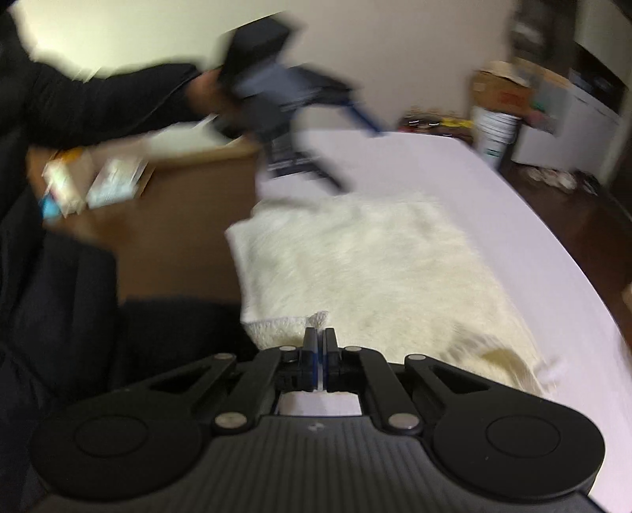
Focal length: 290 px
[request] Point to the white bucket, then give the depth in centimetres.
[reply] column 496, row 134, 153.2 cm
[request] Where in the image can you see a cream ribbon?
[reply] This image doesn't seem to have a cream ribbon in it.
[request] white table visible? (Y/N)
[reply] Y
